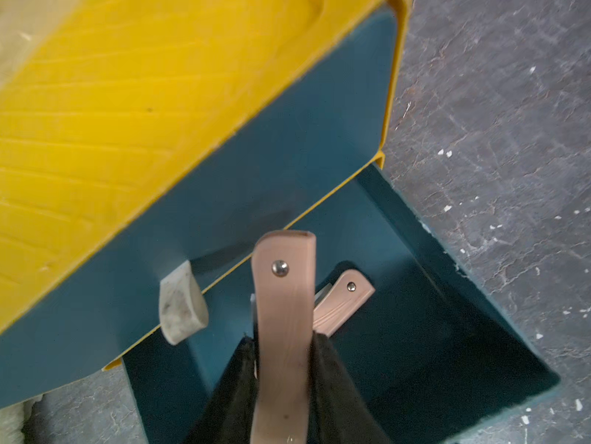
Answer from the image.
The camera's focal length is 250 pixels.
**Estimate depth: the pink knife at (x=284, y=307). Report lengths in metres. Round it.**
About 0.07 metres.

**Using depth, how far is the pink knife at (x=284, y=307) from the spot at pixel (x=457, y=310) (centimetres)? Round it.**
It's about 20 centimetres.

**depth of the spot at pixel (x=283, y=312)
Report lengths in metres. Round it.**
Looks like 0.07 metres.

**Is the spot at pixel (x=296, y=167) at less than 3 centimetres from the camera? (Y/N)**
N

